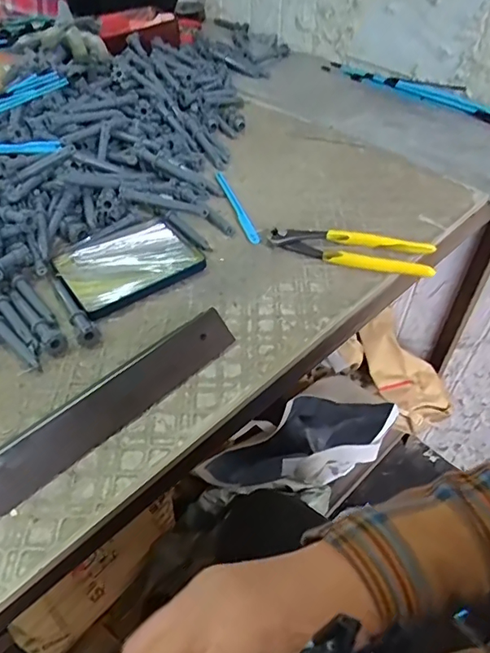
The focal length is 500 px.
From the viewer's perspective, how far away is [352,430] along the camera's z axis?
1065 mm

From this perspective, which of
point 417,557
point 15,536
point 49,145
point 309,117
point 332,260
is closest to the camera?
point 417,557

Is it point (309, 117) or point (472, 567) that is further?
point (309, 117)

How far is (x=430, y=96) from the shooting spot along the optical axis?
728 millimetres

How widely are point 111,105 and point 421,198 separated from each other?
40.1 cm

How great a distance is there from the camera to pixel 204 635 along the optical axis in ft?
0.634

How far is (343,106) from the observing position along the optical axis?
0.754 meters

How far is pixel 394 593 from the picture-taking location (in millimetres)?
228

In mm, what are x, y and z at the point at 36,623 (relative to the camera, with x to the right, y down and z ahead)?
(-353, 502, 841)

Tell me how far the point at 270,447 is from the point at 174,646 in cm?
94.5

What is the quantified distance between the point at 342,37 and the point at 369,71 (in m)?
0.077

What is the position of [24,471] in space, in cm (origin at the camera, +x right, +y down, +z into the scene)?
(-15.0, 9.9, 33.8)

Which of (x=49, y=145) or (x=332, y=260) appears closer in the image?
(x=332, y=260)

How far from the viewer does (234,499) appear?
1017 millimetres

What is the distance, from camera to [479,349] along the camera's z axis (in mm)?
923

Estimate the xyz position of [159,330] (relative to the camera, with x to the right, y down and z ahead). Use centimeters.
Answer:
(-7.5, 0.4, 43.9)

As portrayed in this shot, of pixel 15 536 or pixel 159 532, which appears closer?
pixel 15 536

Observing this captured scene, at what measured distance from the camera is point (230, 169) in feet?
2.059

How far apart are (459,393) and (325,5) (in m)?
0.757

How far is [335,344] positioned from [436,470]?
82.1 cm

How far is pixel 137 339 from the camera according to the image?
17.11 inches

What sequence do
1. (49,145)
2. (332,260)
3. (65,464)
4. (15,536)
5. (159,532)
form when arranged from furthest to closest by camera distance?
(159,532)
(49,145)
(332,260)
(65,464)
(15,536)

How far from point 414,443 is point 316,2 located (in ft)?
3.131
